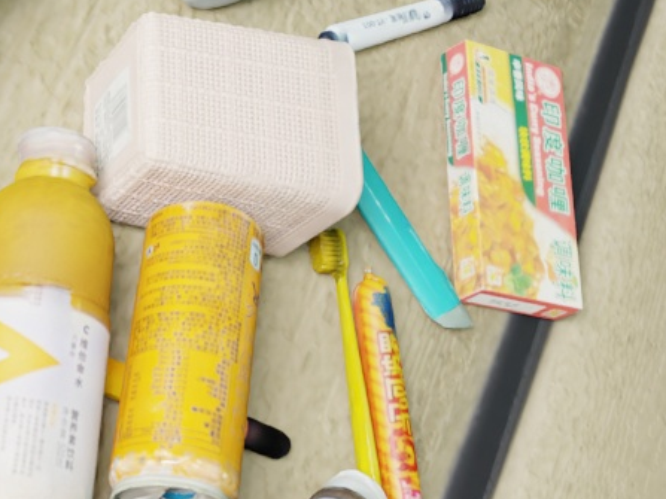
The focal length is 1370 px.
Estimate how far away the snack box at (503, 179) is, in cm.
80.0
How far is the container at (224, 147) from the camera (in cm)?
66.7
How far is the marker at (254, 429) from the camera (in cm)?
66.1
